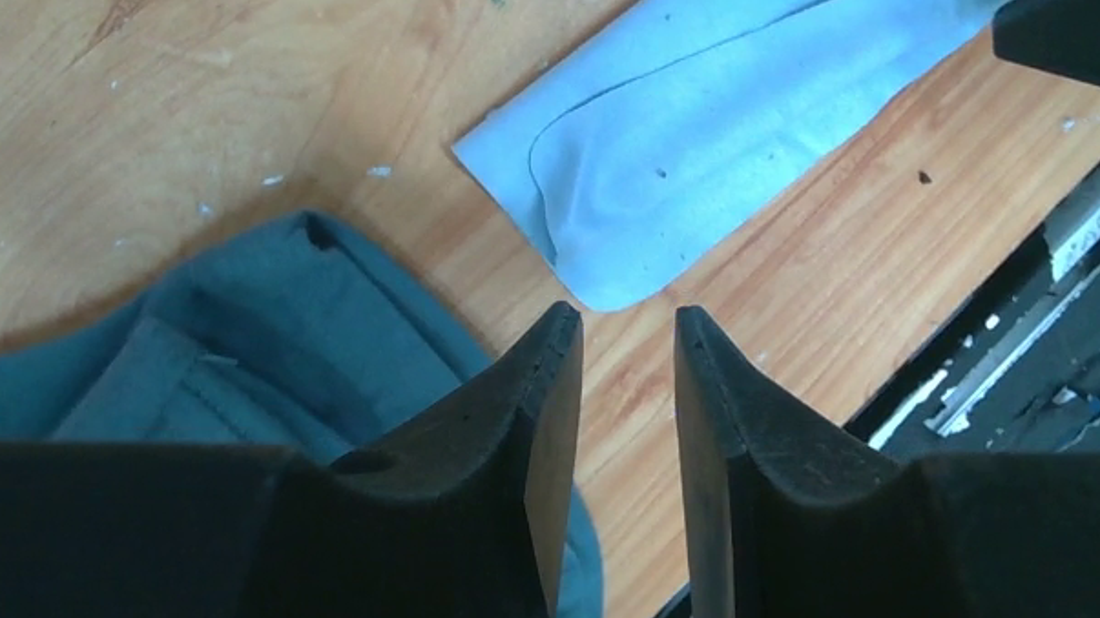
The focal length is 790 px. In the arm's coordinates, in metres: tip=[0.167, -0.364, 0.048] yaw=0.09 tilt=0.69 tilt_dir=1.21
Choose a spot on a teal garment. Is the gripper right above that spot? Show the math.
Teal garment: pixel (283, 347)
Going straight down, the gripper lands at: (572, 257)
Offset right in the picture ≈ -0.064 m
Offset up in the picture ≈ -0.012 m
Picture right, in the arm's axes = (cos(yaw), sin(yaw)) = (cos(0.09), sin(0.09)) = (0.996, 0.090)
Picture up, in the arm's axes = (-sin(yaw), cos(yaw)) = (-0.090, 0.996)
Move = offset right × picture right + offset up × picture up = -0.064 × (0.996, 0.090) + (-0.012) × (-0.090, 0.996) = (-0.063, -0.018) m
Goal = tip + move = (0.167, -0.364) + (-0.063, -0.018) = (0.104, -0.382) m
Distance to move = √((-0.063)² + (-0.018)²) = 0.066 m
Lined up (within 0.02 m)? 0.066 ≥ 0.02, so no
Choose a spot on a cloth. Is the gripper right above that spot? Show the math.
Cloth: pixel (752, 64)
Going straight down, the gripper lands at: (572, 257)
Offset right in the picture ≈ 0.042 m
Offset up in the picture ≈ 0.044 m
Picture right, in the arm's axes = (cos(yaw), sin(yaw)) = (cos(0.09), sin(0.09)) = (0.996, 0.090)
Picture up, in the arm's axes = (-sin(yaw), cos(yaw)) = (-0.090, 0.996)
Move = offset right × picture right + offset up × picture up = 0.042 × (0.996, 0.090) + 0.044 × (-0.090, 0.996) = (0.038, 0.048) m
Goal = tip + move = (0.167, -0.364) + (0.038, 0.048) = (0.205, -0.316) m
Distance to move = √(0.038² + 0.048²) = 0.061 m
Lined up (within 0.02 m)? 0.061 ≥ 0.02, so no
